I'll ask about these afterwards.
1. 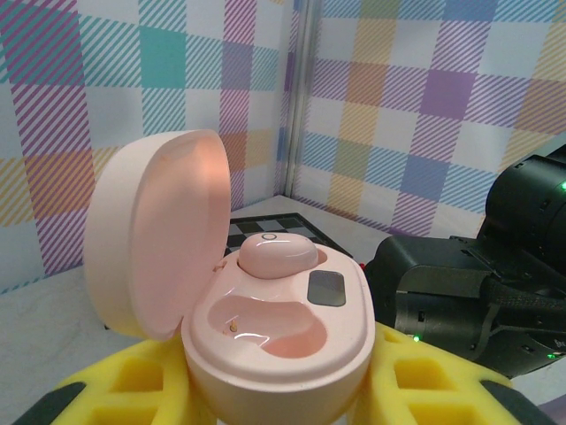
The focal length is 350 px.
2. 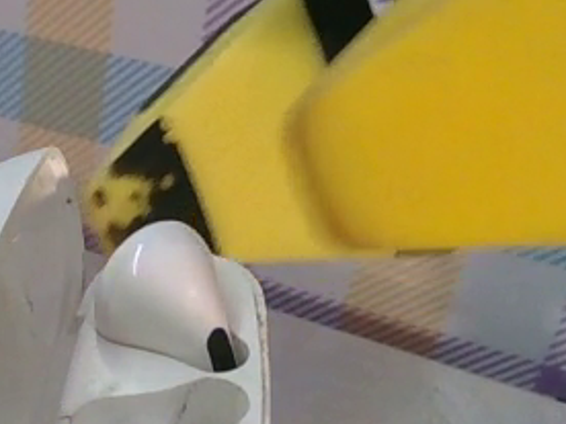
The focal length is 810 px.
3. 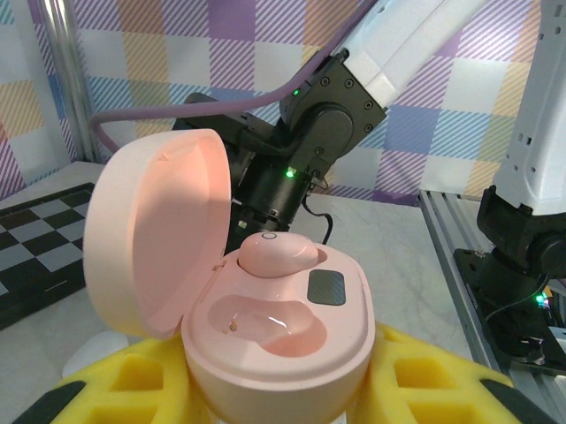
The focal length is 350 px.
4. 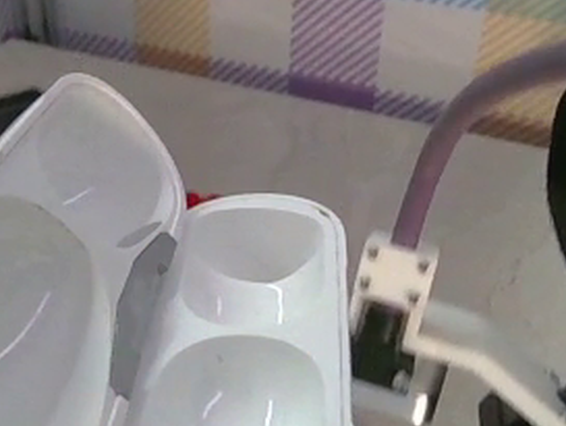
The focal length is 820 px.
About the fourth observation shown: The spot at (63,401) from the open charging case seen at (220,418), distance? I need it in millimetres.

14 mm

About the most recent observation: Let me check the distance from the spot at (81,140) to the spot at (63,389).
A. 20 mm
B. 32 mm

B.

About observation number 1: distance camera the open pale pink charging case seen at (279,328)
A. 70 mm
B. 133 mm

A.

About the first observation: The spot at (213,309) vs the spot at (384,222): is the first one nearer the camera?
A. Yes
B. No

A.

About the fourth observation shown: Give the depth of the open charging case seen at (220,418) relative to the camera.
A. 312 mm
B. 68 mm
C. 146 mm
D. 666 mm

B.

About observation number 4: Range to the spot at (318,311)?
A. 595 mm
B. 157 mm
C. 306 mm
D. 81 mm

D.

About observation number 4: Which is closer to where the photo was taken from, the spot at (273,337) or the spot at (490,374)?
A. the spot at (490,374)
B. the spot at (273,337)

B.

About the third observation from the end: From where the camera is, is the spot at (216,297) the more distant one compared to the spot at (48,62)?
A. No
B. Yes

A.

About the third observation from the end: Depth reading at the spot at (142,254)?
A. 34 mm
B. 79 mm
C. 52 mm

B.

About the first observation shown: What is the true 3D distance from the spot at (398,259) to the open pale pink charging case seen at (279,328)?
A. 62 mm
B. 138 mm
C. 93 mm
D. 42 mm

B.

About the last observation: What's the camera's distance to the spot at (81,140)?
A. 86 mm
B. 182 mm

A.

